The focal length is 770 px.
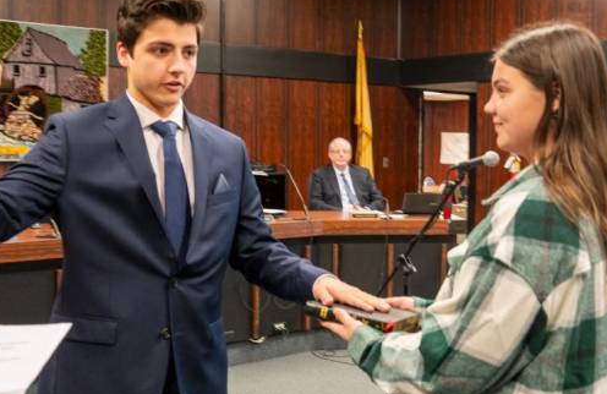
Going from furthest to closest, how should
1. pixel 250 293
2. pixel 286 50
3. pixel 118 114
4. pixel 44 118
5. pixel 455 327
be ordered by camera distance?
pixel 286 50
pixel 44 118
pixel 250 293
pixel 118 114
pixel 455 327

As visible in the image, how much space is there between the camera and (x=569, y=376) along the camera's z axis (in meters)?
1.26

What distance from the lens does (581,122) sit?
1.30 m

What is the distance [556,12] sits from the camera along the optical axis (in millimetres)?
8086

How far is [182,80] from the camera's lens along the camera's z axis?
5.40ft

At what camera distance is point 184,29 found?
164 centimetres

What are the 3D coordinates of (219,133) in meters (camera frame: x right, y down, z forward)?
(-0.20, -0.15, 1.80)

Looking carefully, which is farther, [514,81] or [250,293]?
[250,293]

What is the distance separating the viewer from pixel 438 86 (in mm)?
9515

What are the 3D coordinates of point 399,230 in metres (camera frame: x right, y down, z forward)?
(0.69, 0.24, 5.56)

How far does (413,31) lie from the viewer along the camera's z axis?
951 cm

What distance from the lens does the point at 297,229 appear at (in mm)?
5228

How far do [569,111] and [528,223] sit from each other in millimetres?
215

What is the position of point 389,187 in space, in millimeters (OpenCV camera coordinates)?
(1067, -113, 9572)

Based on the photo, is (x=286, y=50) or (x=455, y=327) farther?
(x=286, y=50)

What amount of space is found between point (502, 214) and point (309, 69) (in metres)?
7.59

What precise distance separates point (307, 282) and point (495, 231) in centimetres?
61

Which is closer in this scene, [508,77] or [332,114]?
[508,77]

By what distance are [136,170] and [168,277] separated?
0.23 meters

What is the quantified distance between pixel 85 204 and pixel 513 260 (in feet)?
2.74

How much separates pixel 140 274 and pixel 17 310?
2759 mm

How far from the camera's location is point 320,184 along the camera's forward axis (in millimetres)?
6875

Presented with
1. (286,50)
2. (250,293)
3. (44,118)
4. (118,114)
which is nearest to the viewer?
(118,114)
